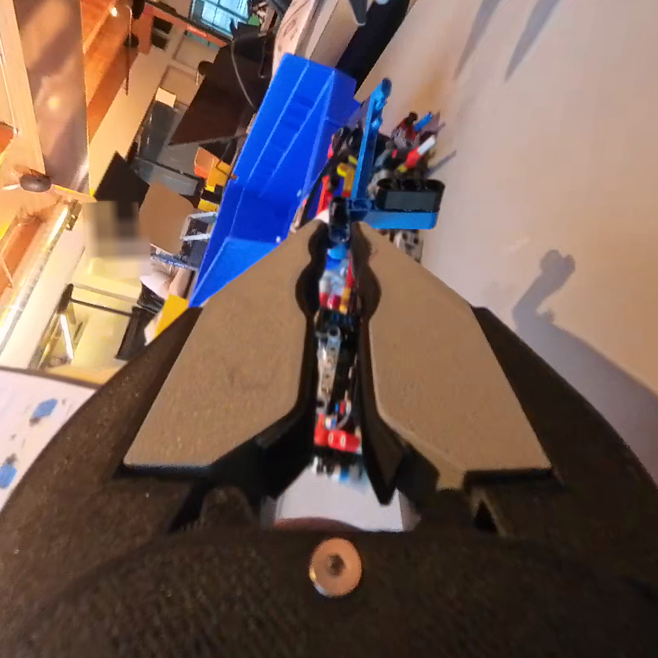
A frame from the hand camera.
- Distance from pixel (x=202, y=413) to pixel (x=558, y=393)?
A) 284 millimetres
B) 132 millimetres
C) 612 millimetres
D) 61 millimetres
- D
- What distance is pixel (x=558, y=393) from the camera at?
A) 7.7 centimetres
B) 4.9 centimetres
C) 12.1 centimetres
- A
